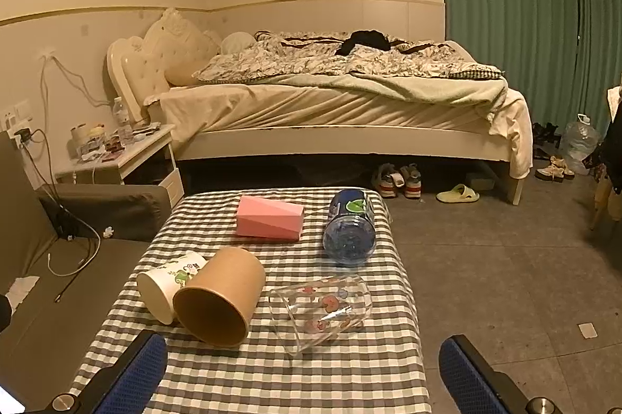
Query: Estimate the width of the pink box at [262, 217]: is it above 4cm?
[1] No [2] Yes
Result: [2]
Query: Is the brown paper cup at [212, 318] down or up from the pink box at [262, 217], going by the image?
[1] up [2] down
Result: [2]
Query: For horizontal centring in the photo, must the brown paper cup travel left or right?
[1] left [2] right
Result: [2]
